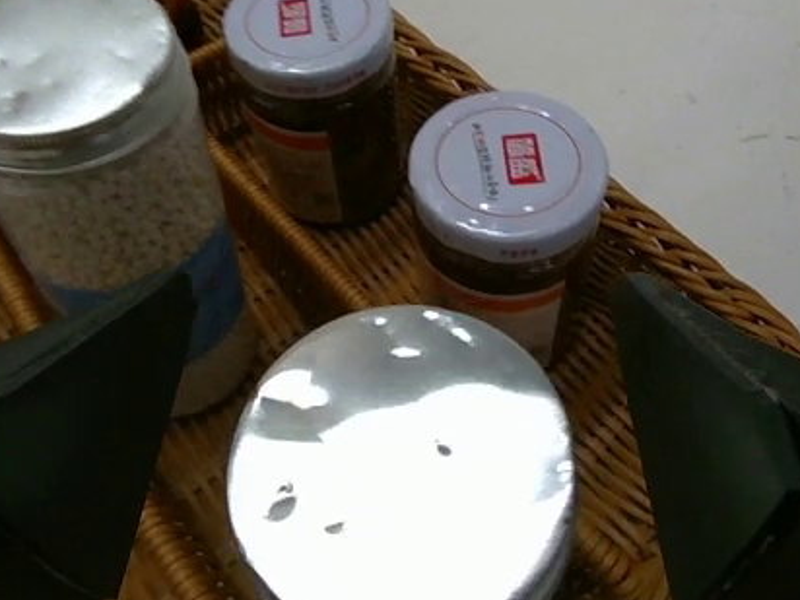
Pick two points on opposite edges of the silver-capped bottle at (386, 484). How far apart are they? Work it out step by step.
Physical size ≈ 5.4 cm
Opposite edges: (228, 484), (573, 484)
Apparent size = 573 - 228 = 345 px
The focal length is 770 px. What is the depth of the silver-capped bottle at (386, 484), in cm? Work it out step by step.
Depth = focal length × physical size / apparent size = 770 × 5.4 / 345 = 12.1 cm
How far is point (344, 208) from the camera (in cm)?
32.1
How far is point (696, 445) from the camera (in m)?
0.104
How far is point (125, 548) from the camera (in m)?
0.120
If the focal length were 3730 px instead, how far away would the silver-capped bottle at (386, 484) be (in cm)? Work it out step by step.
Depth = focal length × physical size / apparent size = 3730 × 5.4 / 345 = 58.4 cm
